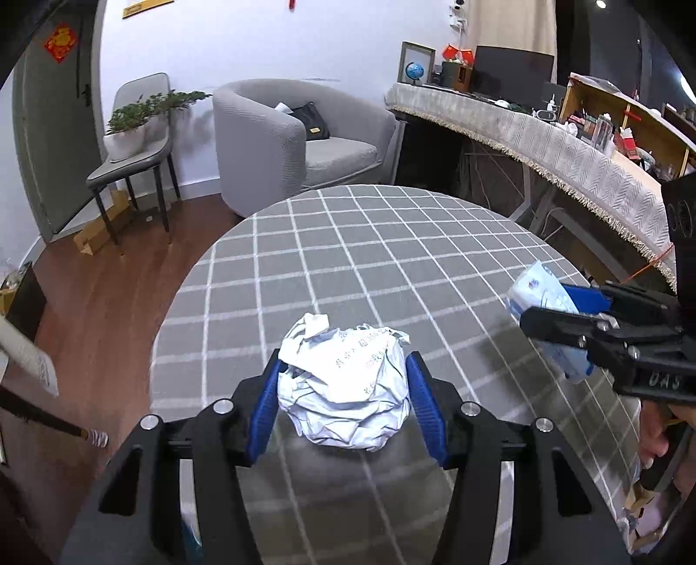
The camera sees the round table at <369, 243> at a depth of 25.7 cm.
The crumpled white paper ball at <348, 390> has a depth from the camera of 9.1 cm.
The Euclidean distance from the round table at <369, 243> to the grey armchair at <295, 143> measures 61.0 cm.
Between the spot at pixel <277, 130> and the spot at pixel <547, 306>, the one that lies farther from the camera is the spot at pixel <277, 130>.
